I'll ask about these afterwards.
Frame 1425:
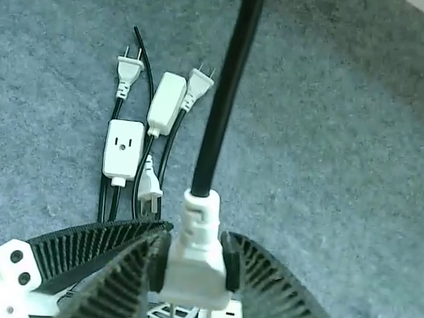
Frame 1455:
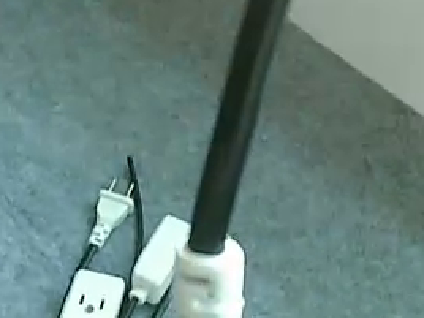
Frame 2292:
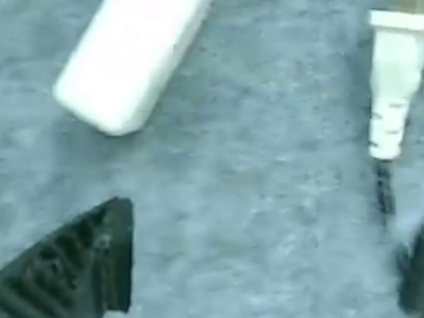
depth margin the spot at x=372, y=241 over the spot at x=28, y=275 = 3.5 in
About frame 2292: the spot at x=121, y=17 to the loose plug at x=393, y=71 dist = 2.8 in
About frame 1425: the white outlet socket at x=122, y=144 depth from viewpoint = 12.6 in
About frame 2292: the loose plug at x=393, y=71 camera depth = 7.1 in
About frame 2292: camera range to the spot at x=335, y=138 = 7.8 in
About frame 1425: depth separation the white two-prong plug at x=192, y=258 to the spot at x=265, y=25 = 10.5 in
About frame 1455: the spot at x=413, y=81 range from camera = 22.3 in
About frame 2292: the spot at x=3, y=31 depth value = 8.3 in
